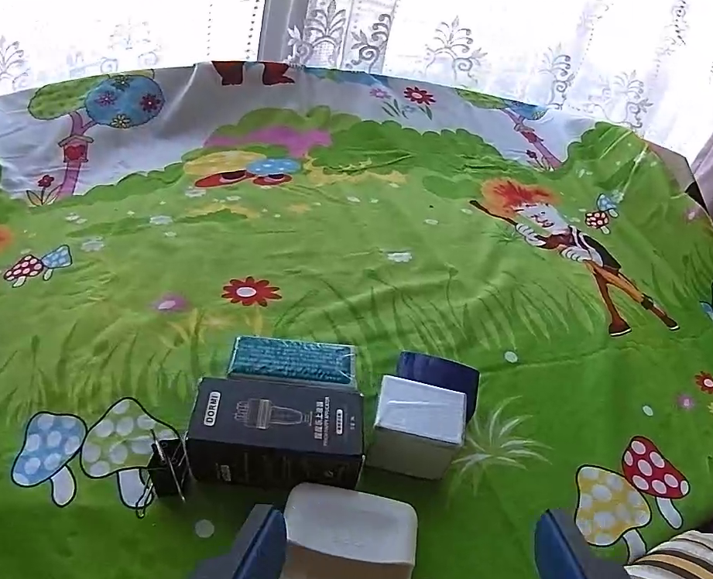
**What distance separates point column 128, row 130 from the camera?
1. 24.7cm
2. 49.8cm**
2

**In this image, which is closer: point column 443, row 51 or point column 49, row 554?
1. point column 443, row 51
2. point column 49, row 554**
2

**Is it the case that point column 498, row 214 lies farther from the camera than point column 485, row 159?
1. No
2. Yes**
1

